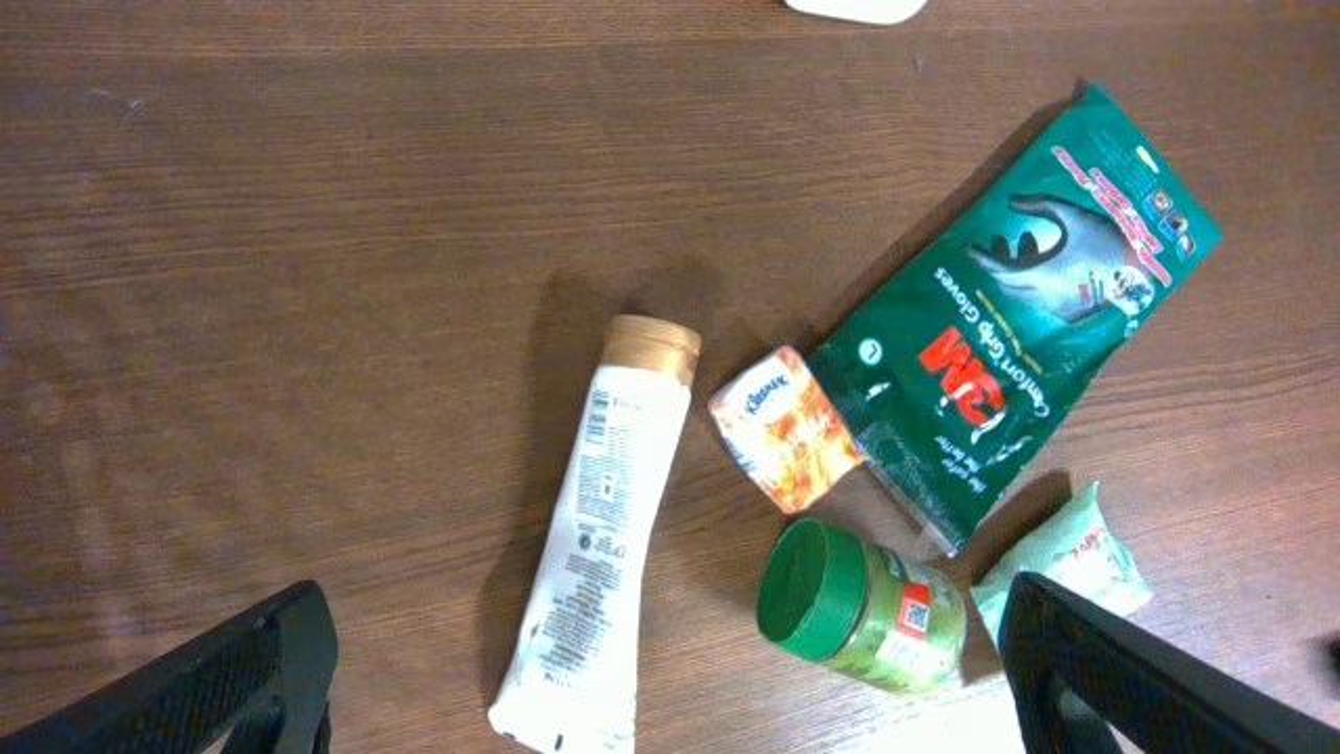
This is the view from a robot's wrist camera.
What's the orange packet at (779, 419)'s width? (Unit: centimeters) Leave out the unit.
5.6

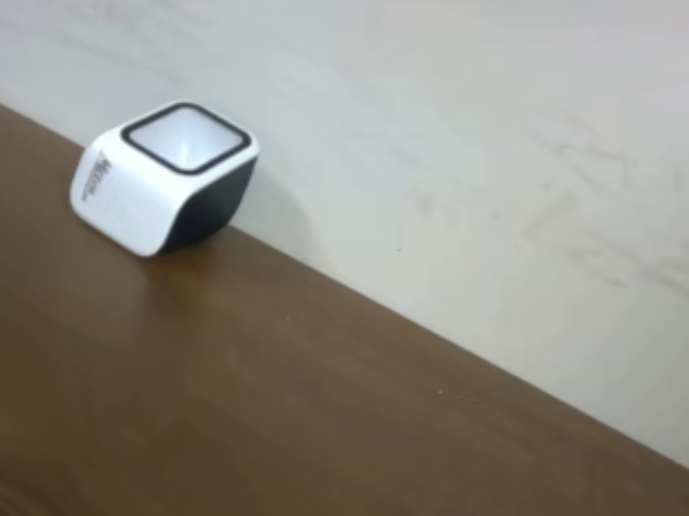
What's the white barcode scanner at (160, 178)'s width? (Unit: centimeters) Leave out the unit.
12.3

